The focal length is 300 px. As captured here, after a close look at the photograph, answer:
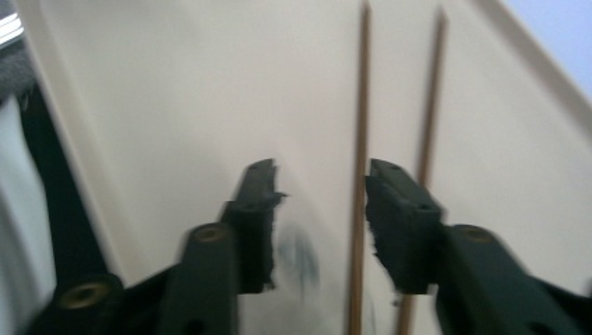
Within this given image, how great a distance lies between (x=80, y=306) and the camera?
0.053 meters

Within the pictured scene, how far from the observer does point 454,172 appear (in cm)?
17.7

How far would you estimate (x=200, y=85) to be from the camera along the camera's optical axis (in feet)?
0.644

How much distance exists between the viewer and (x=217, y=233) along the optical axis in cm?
6.9

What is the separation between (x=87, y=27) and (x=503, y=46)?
0.277 metres

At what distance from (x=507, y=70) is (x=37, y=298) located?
0.312 metres

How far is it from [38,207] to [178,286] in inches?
7.34

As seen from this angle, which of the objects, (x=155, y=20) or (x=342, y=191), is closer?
(x=342, y=191)

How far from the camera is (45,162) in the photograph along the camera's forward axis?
0.188m

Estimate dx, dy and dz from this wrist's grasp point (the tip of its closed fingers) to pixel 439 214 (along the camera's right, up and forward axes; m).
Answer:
(0.026, -0.005, -0.039)

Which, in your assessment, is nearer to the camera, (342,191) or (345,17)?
(342,191)

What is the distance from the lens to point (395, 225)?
81 mm

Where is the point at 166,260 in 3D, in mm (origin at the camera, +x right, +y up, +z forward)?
(-74, -54, 174)

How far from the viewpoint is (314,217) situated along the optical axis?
0.176 metres

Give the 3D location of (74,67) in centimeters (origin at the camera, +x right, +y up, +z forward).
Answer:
(-14.9, 6.7, 20.3)

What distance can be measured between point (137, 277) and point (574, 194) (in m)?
0.250

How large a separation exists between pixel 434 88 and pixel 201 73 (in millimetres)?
149

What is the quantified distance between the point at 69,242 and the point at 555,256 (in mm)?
276

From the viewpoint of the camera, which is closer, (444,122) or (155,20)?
(444,122)

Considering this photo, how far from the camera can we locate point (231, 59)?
200 mm

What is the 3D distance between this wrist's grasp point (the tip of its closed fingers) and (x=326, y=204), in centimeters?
6.7

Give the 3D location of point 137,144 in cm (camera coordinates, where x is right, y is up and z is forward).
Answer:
(-9.9, 1.4, 19.0)

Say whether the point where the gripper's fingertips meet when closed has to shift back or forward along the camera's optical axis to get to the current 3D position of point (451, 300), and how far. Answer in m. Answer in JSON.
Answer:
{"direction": "back", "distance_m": 0.046}

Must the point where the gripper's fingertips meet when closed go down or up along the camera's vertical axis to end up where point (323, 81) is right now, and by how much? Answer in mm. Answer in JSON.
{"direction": "up", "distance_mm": 61}

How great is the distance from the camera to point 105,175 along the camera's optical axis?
18.5 cm
